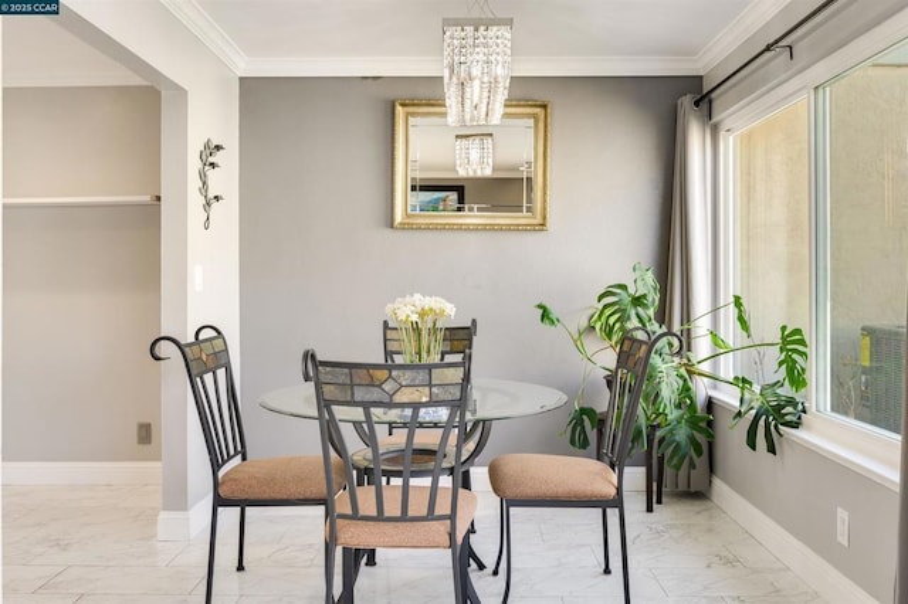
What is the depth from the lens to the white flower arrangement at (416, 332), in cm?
255.5
